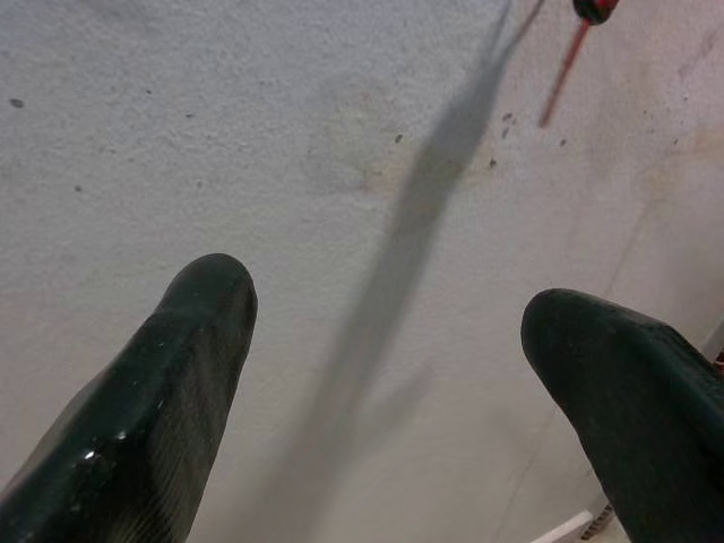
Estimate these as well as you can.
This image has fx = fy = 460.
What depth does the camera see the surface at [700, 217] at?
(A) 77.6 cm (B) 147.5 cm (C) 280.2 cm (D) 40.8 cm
D
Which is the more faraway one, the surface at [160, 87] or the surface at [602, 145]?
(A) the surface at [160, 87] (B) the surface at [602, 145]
B
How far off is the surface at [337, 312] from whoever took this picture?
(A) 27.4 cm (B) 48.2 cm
A
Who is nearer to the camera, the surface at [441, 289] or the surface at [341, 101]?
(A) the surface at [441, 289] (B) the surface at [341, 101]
B
